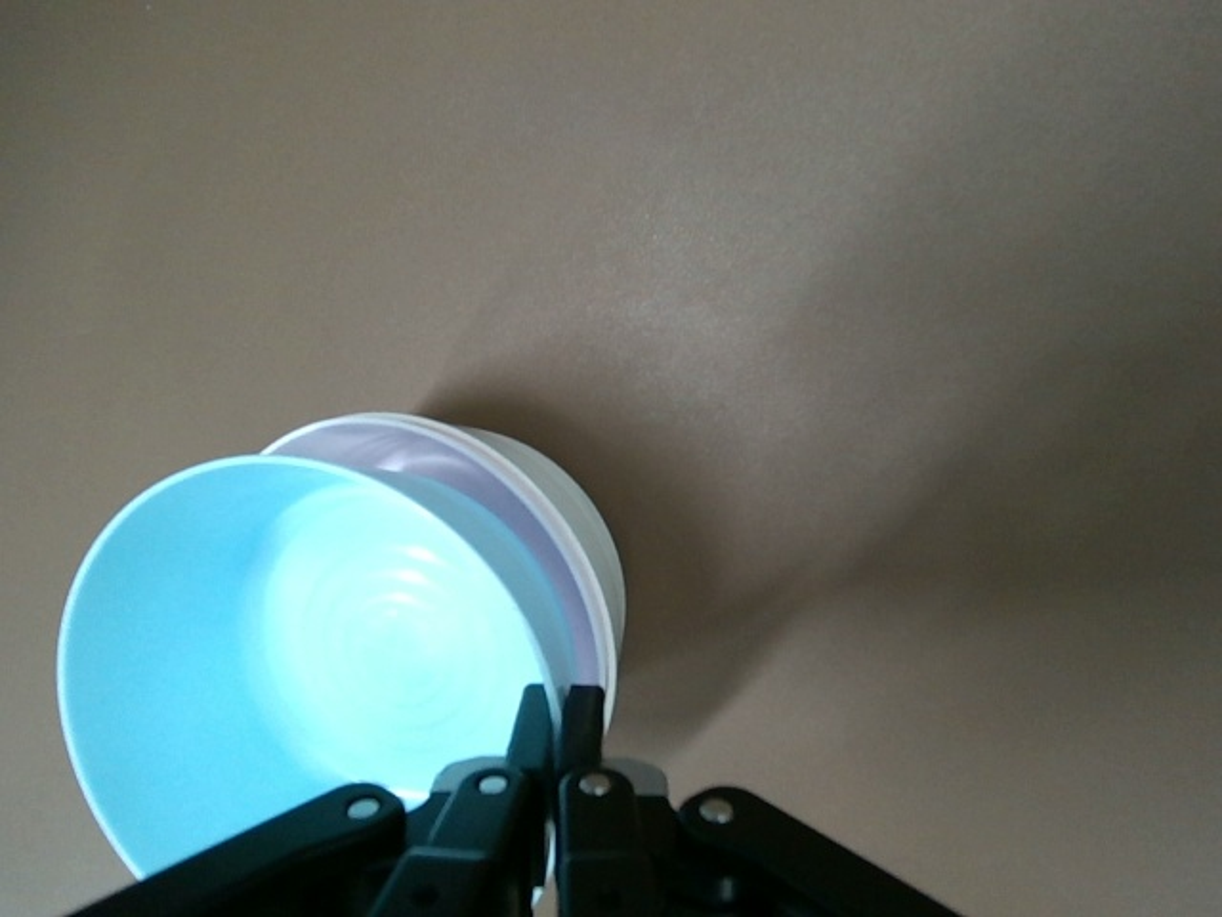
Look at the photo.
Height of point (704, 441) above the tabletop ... 0 mm
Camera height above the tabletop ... 202 mm
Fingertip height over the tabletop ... 62 mm
